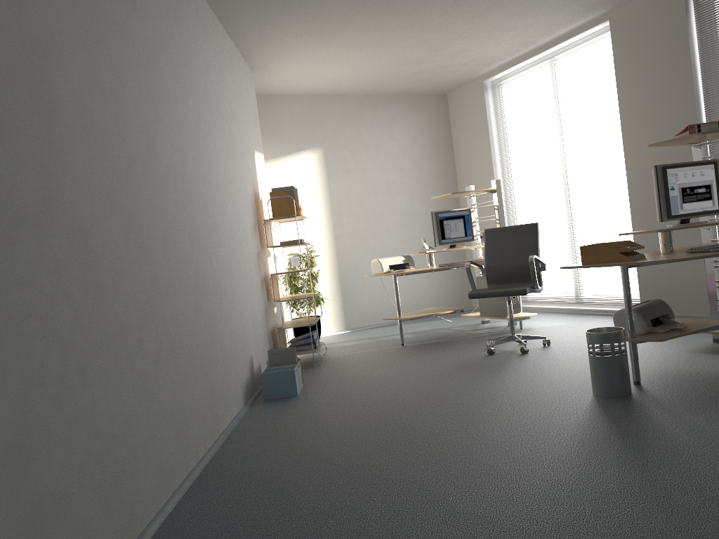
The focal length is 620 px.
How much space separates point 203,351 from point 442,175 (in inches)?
224

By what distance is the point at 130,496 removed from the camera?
231 centimetres

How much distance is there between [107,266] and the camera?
7.70 feet

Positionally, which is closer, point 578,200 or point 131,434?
point 131,434

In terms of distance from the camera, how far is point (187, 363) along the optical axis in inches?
125

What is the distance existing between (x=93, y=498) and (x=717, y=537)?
1.95 meters

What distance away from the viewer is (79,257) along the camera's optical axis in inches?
84.0

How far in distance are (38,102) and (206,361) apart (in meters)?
1.87

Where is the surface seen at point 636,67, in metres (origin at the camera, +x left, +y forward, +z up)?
(-2.61, 5.86, 1.91)

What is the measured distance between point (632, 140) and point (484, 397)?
3.51m

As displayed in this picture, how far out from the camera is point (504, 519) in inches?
85.0

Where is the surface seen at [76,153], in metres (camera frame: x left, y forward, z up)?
(1.00, 2.20, 0.41)

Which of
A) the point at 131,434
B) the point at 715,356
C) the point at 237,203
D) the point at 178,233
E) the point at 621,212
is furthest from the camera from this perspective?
the point at 621,212

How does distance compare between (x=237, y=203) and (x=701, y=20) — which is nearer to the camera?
(x=237, y=203)

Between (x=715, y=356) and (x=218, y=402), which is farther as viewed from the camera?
(x=715, y=356)

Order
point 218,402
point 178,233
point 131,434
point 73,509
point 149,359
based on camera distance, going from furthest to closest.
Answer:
point 218,402 → point 178,233 → point 149,359 → point 131,434 → point 73,509

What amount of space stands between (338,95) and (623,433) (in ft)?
19.7

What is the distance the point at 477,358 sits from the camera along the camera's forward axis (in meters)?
5.06

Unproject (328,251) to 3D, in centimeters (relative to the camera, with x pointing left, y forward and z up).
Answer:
(39, 775, 22)

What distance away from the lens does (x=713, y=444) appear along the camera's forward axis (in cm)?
261

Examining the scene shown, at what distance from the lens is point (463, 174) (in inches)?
334

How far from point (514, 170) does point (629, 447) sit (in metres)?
5.38

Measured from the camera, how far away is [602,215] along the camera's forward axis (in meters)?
6.67
